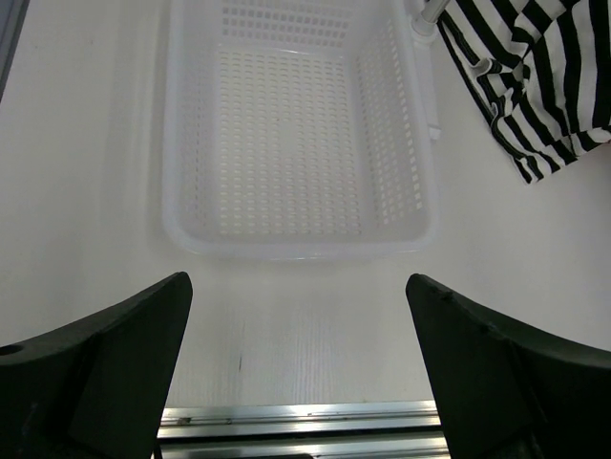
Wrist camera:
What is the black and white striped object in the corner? It is a piece of striped fabric, possibly a garment or cloth.
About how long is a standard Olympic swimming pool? A standard Olympic swimming pool is 50 metres long.
Say the depth of the perforated basket at pixel (298, 248). I need it in millimeters. A rough figure will do. Return JSON. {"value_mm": 333}
What's the range from the camera to the spot at pixel (337, 327)? I need it in millimeters. A rough figure will do. Return JSON. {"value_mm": 422}
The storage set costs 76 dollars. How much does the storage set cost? 76 dollars
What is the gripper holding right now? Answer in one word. Nothing
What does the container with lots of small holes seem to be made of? Translucent white plastic
